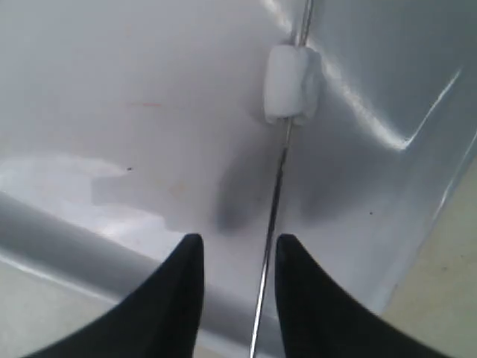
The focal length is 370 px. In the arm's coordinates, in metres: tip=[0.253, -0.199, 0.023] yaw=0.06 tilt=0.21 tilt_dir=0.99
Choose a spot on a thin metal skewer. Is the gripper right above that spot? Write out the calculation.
Thin metal skewer: pixel (302, 37)
Where the gripper would land: (232, 228)
Error right in the image ≈ 0.024 m
Error up in the image ≈ 0.074 m
Image right, in the arm's axes = (cos(yaw), sin(yaw)) = (cos(0.06), sin(0.06)) = (0.998, 0.060)
Image up, in the arm's axes = (-sin(yaw), cos(yaw)) = (-0.060, 0.998)
Move = error right * image right + error up * image up = 0.024 * (0.998, 0.060) + 0.074 * (-0.060, 0.998) = (0.020, 0.075) m
Target = tip + move = (0.253, -0.199) + (0.020, 0.075) = (0.273, -0.124) m
Distance to move = sqrt(0.020^2 + 0.075^2) = 0.078 m
Lined up (within 0.02 m)? 0.078 >= 0.02, so no
